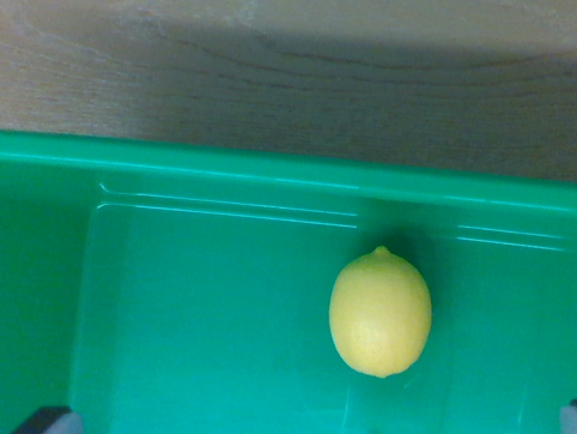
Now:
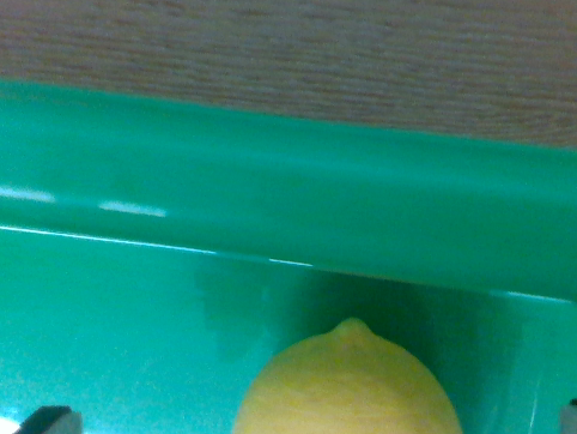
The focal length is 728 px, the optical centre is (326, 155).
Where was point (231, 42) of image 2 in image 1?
[318, 123]
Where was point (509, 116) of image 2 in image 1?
[449, 155]
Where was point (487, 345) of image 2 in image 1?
[442, 262]
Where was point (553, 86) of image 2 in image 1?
[469, 141]
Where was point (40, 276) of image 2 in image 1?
[231, 236]
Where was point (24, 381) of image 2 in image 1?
[224, 286]
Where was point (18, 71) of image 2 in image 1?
[216, 139]
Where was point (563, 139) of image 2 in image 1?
[474, 165]
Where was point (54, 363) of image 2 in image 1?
[238, 277]
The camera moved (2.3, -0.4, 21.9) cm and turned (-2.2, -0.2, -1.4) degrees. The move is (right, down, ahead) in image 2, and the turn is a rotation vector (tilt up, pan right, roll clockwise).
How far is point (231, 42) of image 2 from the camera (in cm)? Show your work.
Match in image 1: (318, 123)
Lens distortion: small
With the camera's turn undone = (318, 123) rotated by (2.2, 0.2, 1.4) degrees = (322, 95)
Parallax in x = 322 - 231 = 91 px
Pixels from centre = 322 - 326 = -4 px
Depth = (focal length × move right - pixels from centre × move ahead) / parallax = (728 × 2.3 - (-4) × 21.9) / 91 = (1674.4 - (-87.6)) / 91 = 1762 / 91 = 19.4 cm
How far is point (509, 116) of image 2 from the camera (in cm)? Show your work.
Match in image 1: (449, 155)
Lens distortion: small
With the camera's turn undone = (449, 155) rotated by (2.2, 0.2, 1.4) degrees = (452, 130)
Parallax in x = 452 - 509 = -57 px
Pixels from centre = 452 - 326 = 126 px
Depth = (focal length × move right - pixels from centre × move ahead) / parallax = (728 × 2.3 - 126 × 21.9) / (-57) = (1674.4 - 2759.4) / (-57) = -1085 / (-57) = 19.0 cm
